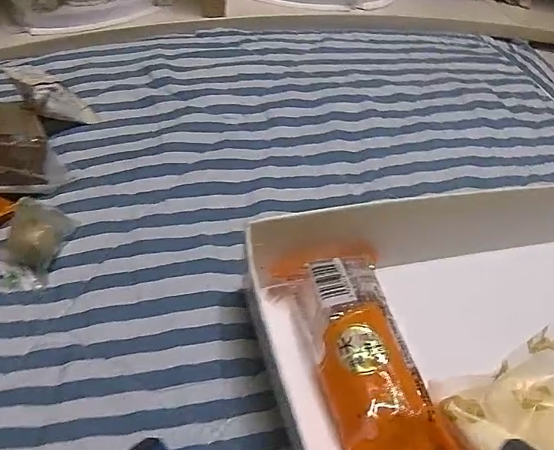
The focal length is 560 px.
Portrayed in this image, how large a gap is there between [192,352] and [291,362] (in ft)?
0.167

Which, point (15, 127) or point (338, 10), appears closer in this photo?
point (15, 127)

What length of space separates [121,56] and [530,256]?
1.210 ft

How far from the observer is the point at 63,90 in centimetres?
37.9

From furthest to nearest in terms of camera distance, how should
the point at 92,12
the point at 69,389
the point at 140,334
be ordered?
the point at 92,12 > the point at 140,334 > the point at 69,389

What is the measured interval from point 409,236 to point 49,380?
214mm

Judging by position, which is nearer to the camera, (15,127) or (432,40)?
(15,127)

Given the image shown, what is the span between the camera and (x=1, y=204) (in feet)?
1.067

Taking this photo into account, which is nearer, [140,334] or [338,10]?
[140,334]

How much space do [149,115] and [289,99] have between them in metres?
0.109

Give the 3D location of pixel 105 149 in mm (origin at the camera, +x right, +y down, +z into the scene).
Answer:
(-120, -55, 381)

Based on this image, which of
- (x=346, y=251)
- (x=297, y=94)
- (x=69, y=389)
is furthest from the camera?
(x=297, y=94)

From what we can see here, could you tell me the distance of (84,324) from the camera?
28.2 cm

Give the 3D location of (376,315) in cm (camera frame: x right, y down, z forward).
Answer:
(4.9, 4.4, 27.1)

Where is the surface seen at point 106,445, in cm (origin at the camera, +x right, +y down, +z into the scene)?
(-8.0, 9.8, 23.7)

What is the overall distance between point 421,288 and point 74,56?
356 millimetres

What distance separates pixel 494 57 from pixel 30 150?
0.454 m

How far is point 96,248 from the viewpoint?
318 mm

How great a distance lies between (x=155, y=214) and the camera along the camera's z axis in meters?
0.344

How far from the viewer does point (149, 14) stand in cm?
53.0

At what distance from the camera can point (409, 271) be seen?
13.19 inches

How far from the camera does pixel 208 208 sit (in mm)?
352

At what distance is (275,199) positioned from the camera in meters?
0.364
